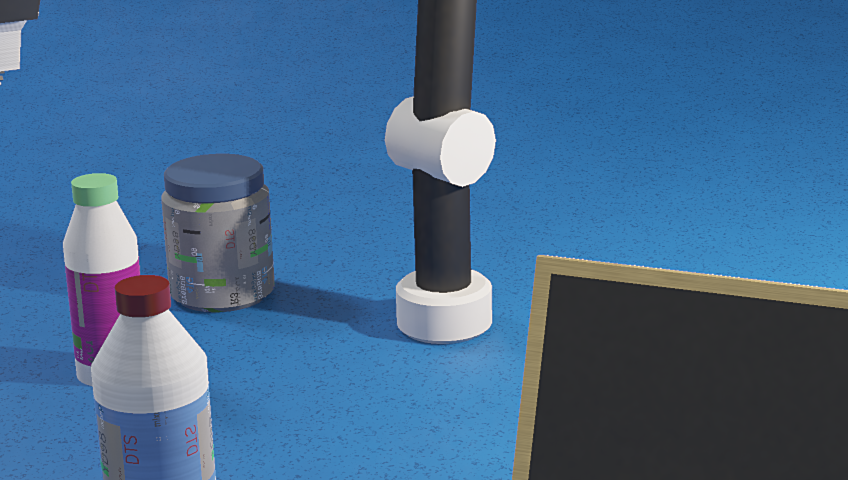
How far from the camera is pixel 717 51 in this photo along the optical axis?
2.00m

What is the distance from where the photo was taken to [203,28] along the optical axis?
2.15m

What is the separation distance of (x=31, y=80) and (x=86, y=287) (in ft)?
2.61

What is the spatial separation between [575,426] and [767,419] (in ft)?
0.33

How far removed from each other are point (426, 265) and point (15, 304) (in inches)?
12.90

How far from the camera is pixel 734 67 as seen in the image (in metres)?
1.94

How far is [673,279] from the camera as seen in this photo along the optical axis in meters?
0.93

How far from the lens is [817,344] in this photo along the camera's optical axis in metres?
0.91

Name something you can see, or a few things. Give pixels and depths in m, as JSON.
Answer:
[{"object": "jar", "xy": [217, 232], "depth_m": 1.334}]

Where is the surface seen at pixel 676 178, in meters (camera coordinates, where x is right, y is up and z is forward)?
(0.223, 0.054, 1.615)

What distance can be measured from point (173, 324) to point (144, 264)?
0.45m

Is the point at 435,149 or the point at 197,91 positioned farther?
the point at 197,91

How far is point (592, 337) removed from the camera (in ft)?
3.10

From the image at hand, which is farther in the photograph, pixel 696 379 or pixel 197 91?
pixel 197 91

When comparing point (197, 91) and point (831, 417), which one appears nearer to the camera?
point (831, 417)

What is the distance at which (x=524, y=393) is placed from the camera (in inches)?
37.74

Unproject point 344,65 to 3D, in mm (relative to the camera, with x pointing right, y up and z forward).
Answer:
(-86, 190, 1987)

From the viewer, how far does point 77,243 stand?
3.989ft
